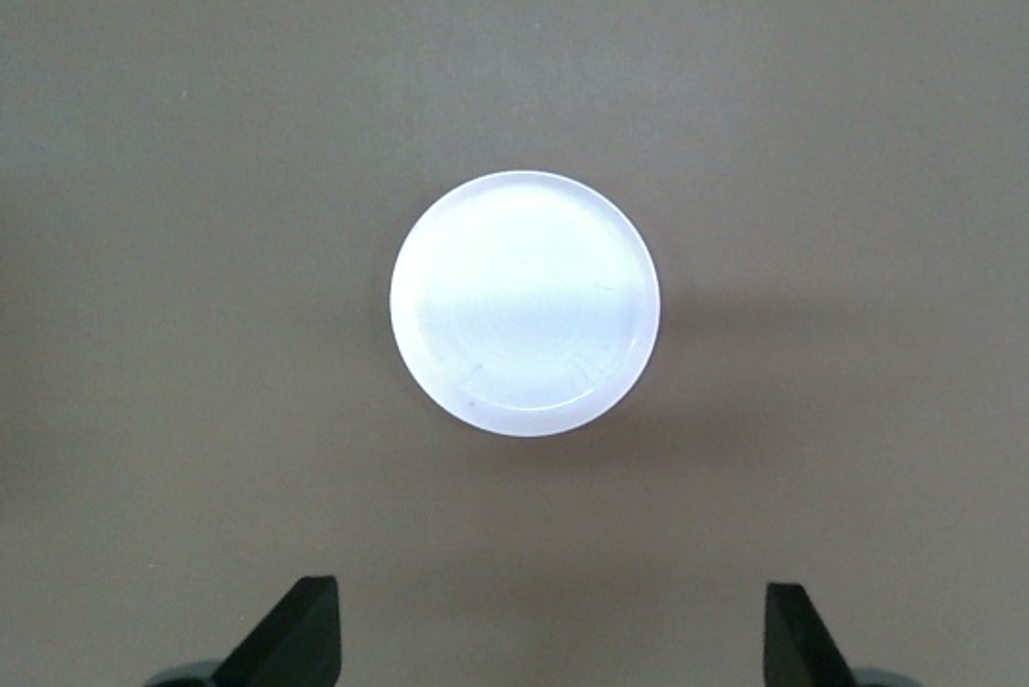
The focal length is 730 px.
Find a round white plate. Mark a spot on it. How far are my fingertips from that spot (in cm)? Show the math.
Where the fingertips would meet: at (558, 599), depth: about 16.4 cm
Round white plate: at (523, 298), depth: about 51.2 cm
Forward = object depth - fingertip depth = 51.2 - 16.4 = 34.8 cm
Right of the fingertips: about -4.7 cm
Down from the fingertips: about -8.5 cm
Distance = sqrt(forward^2 + right^2 + down^2) = sqrt(34.8^2 + (-4.7)^2 + (-8.5)^2) = 36.1 cm
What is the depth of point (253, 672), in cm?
11.4
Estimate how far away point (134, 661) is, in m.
0.56
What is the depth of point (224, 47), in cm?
47.8
